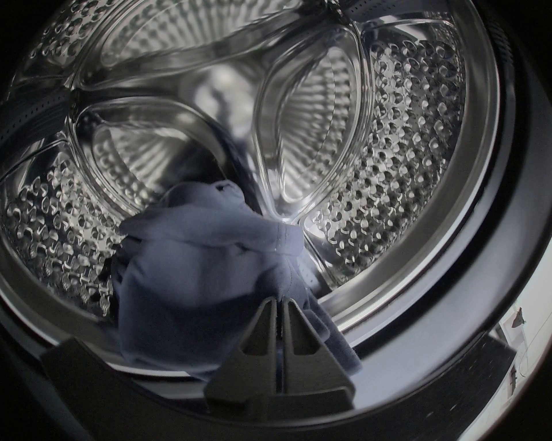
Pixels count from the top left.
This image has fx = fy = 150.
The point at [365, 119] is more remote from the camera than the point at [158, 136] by 1.6 inches.
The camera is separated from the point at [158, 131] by 6.0 inches.
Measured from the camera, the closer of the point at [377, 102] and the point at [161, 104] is the point at [161, 104].
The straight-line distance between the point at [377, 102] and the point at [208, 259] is 12.5 inches.
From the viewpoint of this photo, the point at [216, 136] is 7.0 inches away.
